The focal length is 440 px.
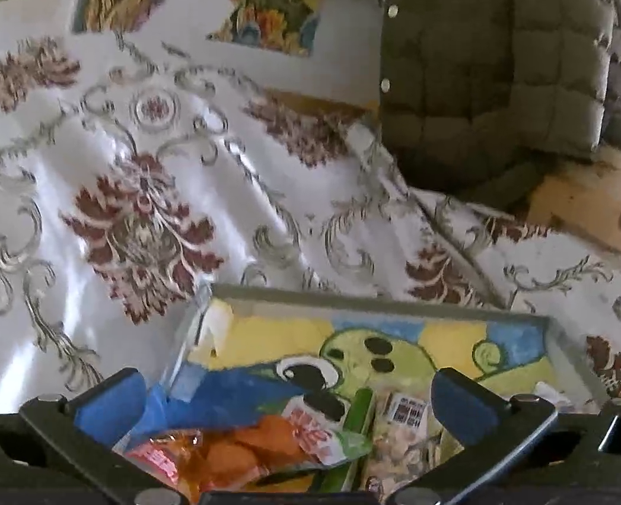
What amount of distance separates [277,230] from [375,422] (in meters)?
0.249

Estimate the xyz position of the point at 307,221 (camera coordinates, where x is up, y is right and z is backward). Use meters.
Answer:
(0.035, -0.003, -0.500)

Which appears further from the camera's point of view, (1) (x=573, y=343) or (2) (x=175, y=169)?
(2) (x=175, y=169)

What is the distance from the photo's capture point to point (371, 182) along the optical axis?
625 mm

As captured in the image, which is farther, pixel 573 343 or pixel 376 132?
pixel 376 132

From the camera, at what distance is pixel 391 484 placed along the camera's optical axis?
0.749 feet

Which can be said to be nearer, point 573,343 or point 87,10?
point 573,343

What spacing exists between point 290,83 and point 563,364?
2.700 feet

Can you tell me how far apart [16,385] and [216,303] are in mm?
190

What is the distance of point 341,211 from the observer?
20.72 inches

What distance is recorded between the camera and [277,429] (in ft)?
0.844

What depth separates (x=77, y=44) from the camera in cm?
53.9

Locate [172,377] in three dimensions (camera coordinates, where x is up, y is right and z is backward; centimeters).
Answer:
(-8.8, -9.7, -29.2)

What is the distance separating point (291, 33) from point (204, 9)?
0.204 meters

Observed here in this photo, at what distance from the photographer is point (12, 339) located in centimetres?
28.8

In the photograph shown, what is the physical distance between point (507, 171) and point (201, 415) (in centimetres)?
56.4

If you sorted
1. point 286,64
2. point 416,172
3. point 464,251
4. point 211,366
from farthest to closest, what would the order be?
point 286,64 → point 416,172 → point 464,251 → point 211,366

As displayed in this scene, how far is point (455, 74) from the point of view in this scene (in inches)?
25.95

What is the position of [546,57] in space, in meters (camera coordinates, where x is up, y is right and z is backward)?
(0.280, 0.341, -0.528)

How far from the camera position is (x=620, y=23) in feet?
1.964

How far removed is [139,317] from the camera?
367 millimetres

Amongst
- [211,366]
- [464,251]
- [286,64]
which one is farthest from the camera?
[286,64]

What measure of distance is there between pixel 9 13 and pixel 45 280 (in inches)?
29.70
